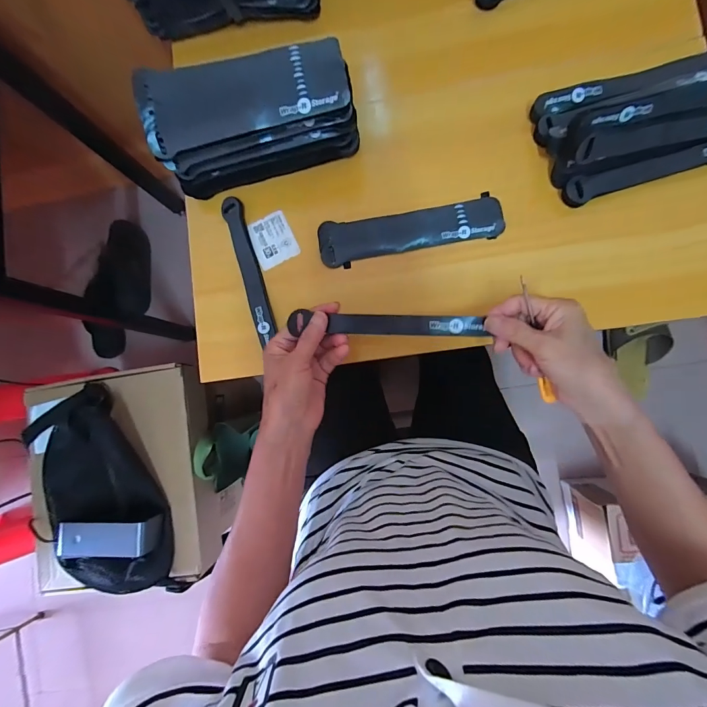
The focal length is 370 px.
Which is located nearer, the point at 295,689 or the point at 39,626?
the point at 295,689

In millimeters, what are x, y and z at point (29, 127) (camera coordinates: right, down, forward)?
(-725, -505, 823)

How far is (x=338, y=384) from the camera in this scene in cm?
53.3

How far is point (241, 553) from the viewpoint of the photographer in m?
0.317

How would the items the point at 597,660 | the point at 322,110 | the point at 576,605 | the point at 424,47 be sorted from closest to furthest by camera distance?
the point at 597,660 → the point at 576,605 → the point at 322,110 → the point at 424,47

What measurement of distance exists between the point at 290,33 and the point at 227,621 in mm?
644

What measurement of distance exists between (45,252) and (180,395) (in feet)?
2.326

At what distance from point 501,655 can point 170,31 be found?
672 mm

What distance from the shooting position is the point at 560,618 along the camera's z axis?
0.179 meters

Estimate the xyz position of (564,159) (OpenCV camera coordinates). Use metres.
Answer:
(0.218, -0.200, 0.381)

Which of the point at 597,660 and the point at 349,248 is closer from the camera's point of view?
the point at 597,660

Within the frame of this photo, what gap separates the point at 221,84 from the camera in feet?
1.238

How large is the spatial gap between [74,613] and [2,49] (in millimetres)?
1287

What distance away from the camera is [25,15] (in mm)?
557

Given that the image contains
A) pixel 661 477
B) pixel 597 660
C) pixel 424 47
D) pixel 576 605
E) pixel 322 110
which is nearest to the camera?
pixel 597 660

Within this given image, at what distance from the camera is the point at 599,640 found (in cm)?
17.0

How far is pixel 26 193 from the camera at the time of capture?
86.7 centimetres

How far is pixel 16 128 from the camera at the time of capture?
0.800m

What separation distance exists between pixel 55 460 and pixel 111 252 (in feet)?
2.093

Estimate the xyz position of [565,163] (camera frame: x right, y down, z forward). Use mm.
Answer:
(220, -197, 382)

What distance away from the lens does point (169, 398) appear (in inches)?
22.66

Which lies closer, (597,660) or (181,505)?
(597,660)

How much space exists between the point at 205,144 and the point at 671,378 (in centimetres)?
97.1
